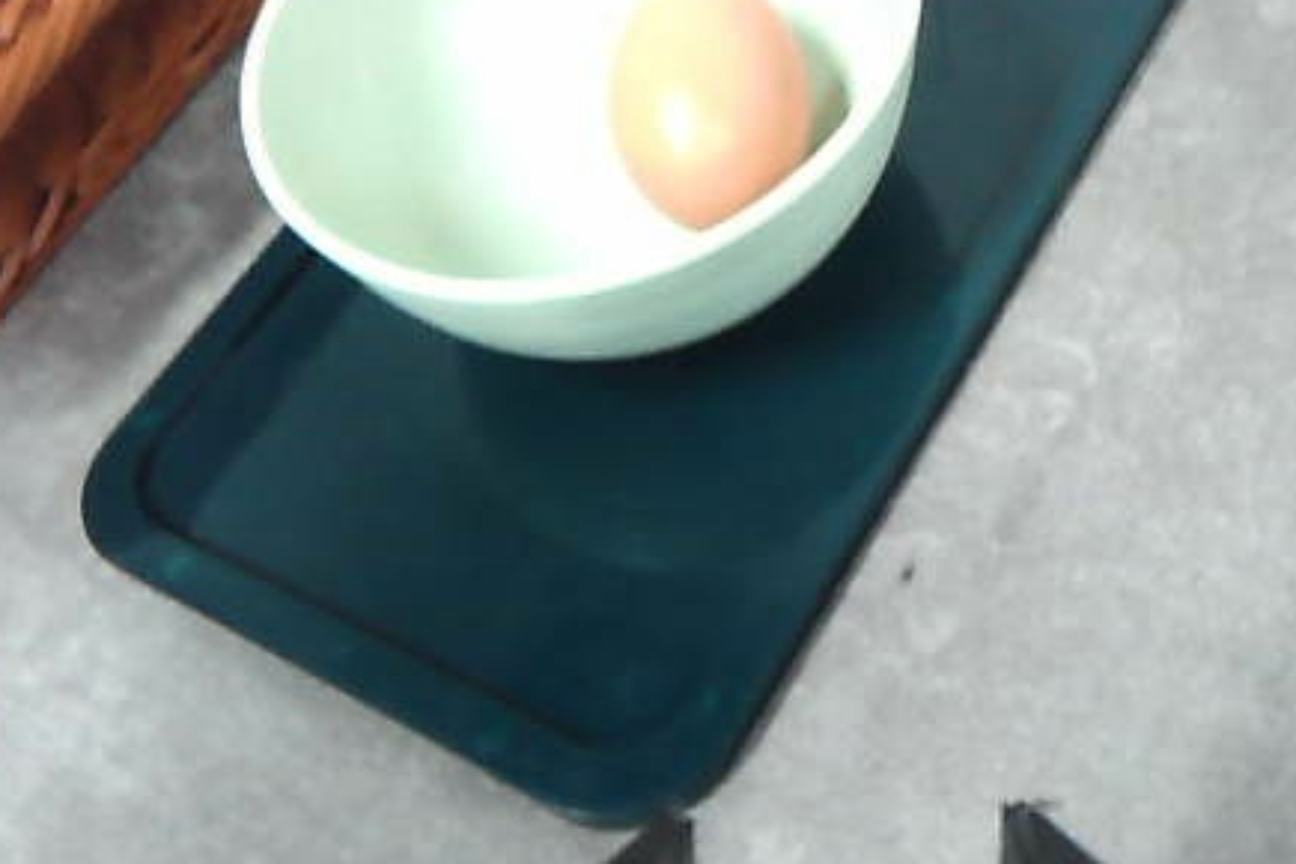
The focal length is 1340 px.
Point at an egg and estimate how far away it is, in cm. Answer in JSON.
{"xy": [707, 64], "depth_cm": 26.9}
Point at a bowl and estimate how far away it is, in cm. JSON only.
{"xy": [436, 34], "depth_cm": 29.6}
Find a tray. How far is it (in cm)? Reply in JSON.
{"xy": [561, 564], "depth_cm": 27.3}
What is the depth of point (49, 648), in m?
0.286
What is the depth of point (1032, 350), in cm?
28.1
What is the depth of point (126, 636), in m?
0.284
